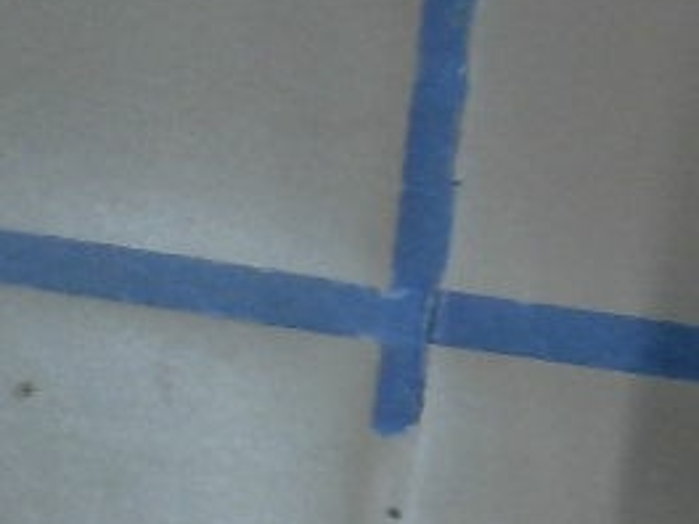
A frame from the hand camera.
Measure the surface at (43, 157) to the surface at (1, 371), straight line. Approximately 4.1 cm.
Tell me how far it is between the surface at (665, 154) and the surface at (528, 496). Close to 6.5 cm.
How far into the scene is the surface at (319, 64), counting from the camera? The surface at (319, 64) sits about 21.9 cm away.
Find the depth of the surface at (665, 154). I'd say 21.0 cm.
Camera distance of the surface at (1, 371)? Maybe 23.3 cm.
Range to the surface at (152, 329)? 22.8 cm from the camera.
